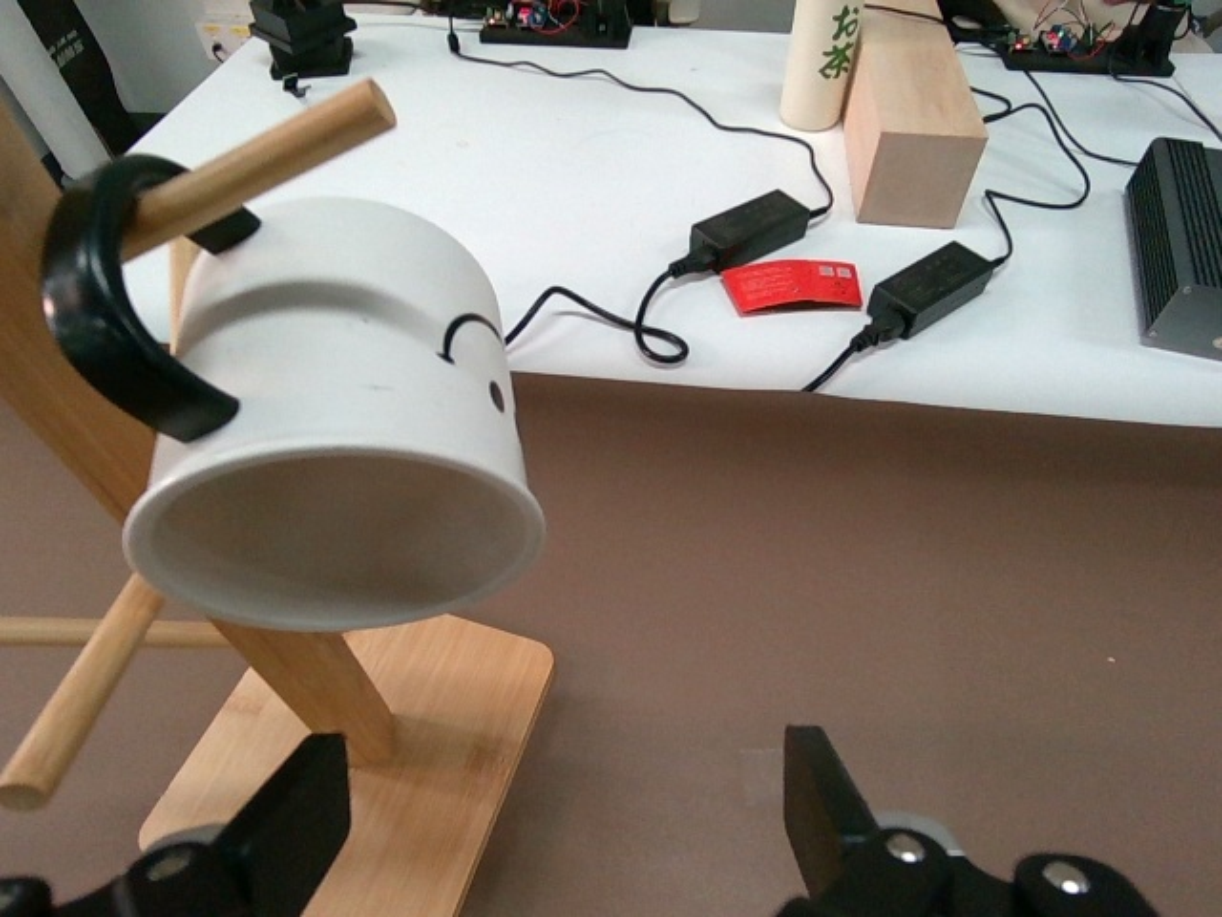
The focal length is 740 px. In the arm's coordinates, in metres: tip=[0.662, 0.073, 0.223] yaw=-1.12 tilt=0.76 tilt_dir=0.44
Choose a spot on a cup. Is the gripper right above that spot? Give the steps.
Cup: pixel (325, 442)
Where the gripper would land: (598, 903)
Gap right in the image: about -0.047 m
Gap up in the image: about 0.041 m
Image right, in the arm's axes = (cos(yaw), sin(yaw)) = (cos(-1.12), sin(-1.12)) = (0.436, -0.900)
Image up, in the arm's axes = (-sin(yaw), cos(yaw)) = (0.900, 0.436)
Move = gap right * image right + gap up * image up = -0.047 * (0.436, -0.900) + 0.041 * (0.900, 0.436) = (0.016, 0.060) m
Goal = tip + move = (0.662, 0.073) + (0.016, 0.060) = (0.678, 0.133) m
Length of the move = sqrt(0.016^2 + 0.060^2) = 0.062 m
Lined up (within 0.02 m)? 0.062 >= 0.02, so no
